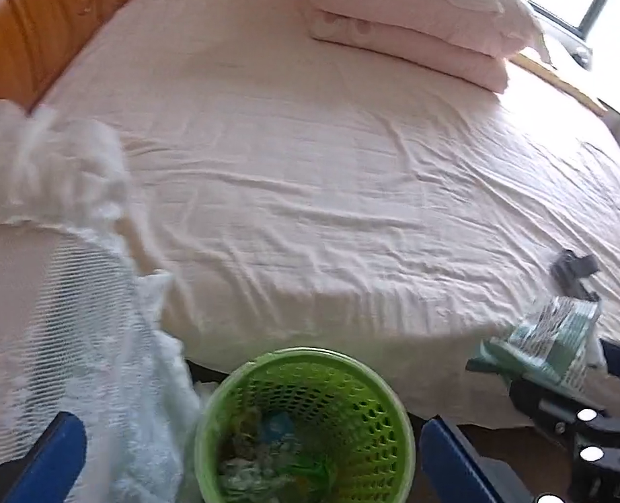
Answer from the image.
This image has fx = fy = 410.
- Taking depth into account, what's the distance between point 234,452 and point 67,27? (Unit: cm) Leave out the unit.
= 99.6
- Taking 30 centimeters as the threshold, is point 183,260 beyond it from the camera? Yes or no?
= yes
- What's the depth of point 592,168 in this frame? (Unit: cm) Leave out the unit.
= 114.6
